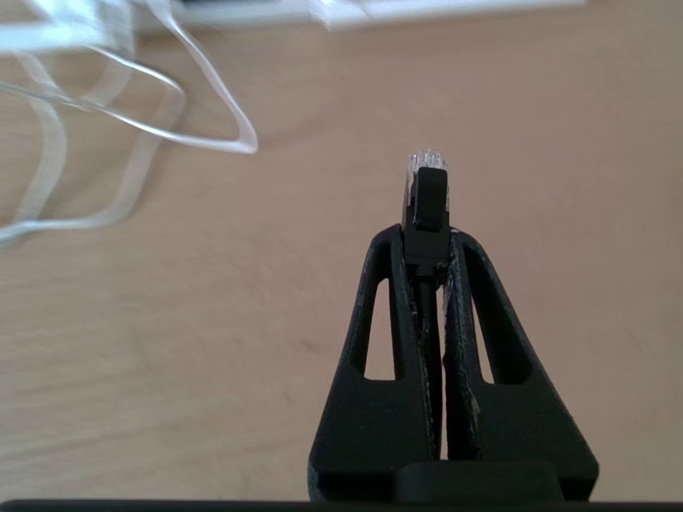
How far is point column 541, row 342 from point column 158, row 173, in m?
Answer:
0.240 metres or so.
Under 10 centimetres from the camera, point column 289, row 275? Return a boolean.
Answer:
false
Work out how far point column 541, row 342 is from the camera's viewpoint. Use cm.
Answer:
About 24.0 centimetres from the camera.
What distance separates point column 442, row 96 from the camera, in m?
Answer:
It's roughly 0.297 metres from the lens.
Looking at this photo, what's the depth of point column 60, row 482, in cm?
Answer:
It's roughly 22.1 centimetres from the lens.
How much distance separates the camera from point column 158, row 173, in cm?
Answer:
Approximately 28.2 centimetres.
